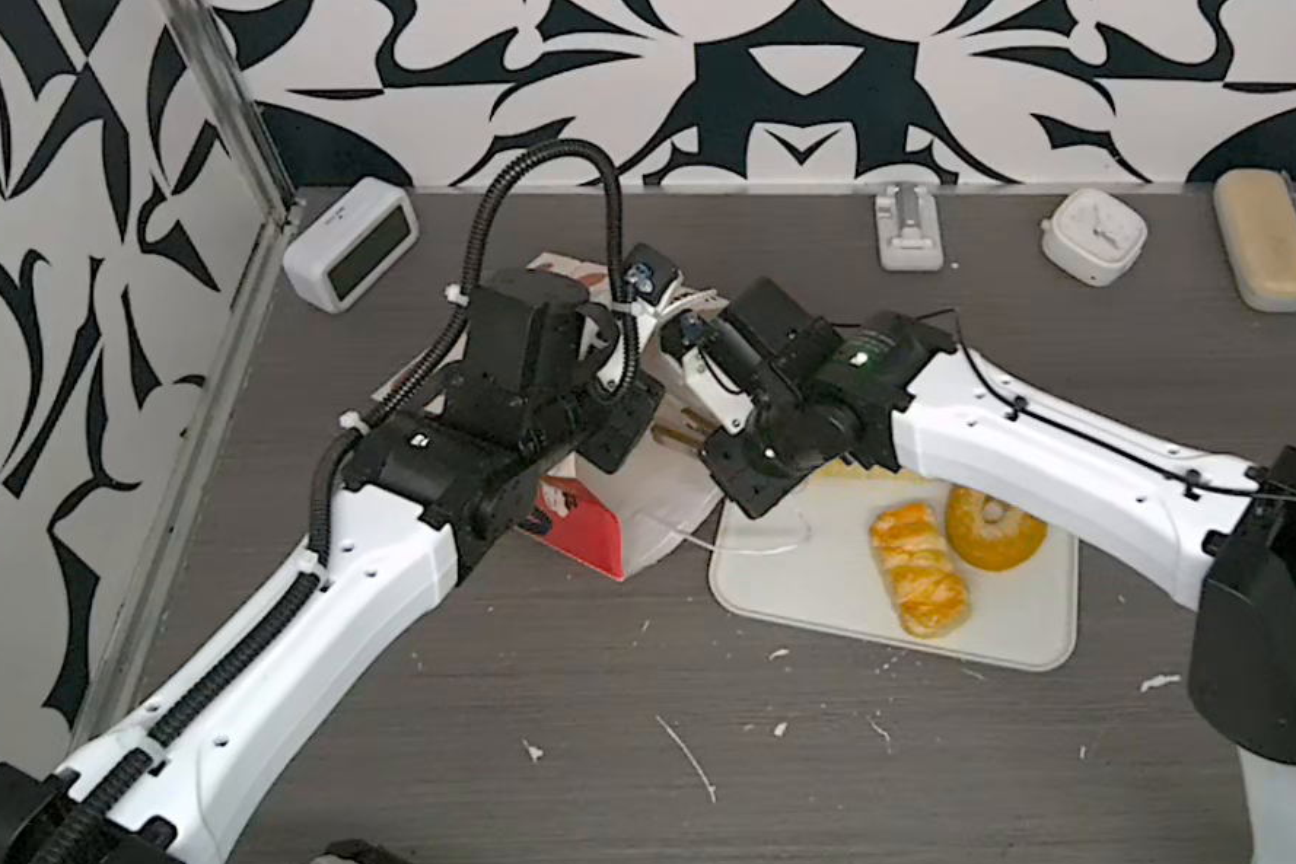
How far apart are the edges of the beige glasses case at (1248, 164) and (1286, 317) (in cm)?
18.7
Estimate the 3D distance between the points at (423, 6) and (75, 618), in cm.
62.9
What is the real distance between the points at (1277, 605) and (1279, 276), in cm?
72.0
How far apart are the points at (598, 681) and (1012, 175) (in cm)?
73.2
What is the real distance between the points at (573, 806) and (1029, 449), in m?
0.495
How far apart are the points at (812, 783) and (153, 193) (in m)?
0.799
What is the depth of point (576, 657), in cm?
89.9
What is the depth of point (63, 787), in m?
0.415
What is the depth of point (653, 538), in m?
0.872
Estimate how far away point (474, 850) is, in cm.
81.2
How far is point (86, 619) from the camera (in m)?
0.930
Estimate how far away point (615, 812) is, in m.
0.829
